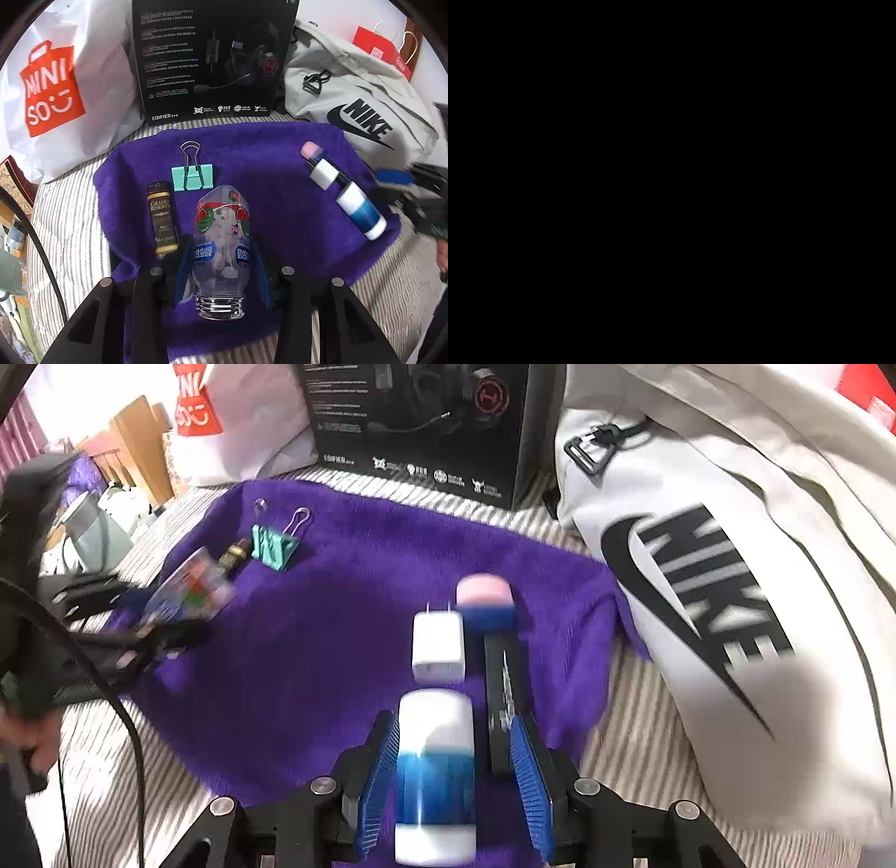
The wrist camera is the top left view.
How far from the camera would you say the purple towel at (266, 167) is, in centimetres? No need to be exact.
21 centimetres or so.
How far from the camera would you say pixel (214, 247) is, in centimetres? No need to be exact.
9 centimetres or so.
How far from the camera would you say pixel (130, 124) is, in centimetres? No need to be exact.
21 centimetres or so.
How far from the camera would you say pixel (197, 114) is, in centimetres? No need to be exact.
25 centimetres or so.
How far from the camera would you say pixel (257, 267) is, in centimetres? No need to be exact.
9 centimetres or so.
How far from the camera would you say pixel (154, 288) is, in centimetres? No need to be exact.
6 centimetres or so.
